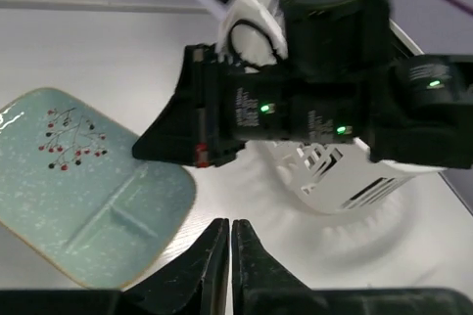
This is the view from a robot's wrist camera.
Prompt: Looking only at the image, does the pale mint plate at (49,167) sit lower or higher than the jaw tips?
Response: higher

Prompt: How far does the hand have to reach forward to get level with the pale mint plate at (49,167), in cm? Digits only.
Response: 15.2

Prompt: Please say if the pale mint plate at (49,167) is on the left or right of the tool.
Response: left

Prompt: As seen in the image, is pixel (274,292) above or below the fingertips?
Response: below

